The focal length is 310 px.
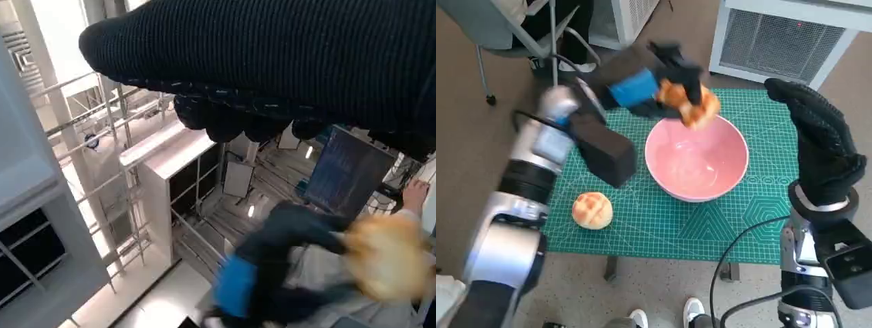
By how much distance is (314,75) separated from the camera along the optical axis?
62mm

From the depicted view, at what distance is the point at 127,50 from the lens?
3.04 inches

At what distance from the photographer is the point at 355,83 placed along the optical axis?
0.197 ft

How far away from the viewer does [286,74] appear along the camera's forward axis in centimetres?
6.5

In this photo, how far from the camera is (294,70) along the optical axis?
64 millimetres

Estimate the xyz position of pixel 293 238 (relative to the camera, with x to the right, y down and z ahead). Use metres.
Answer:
(0.058, 0.057, 0.236)

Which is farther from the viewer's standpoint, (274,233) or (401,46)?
(274,233)

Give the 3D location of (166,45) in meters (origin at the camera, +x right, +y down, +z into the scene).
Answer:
(-0.012, -0.027, 0.072)

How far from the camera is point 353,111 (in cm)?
6.3

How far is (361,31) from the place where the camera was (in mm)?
58

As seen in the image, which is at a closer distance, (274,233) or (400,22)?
(400,22)

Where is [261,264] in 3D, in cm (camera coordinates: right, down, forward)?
(3.5, 7.9, 24.1)

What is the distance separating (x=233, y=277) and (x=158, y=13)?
211 millimetres

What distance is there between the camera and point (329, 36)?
0.059 m

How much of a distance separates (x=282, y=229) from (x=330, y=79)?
190mm

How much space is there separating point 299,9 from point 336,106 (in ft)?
0.068

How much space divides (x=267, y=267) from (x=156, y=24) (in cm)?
21.2

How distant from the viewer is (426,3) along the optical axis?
0.052 metres

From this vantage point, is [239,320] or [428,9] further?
[239,320]
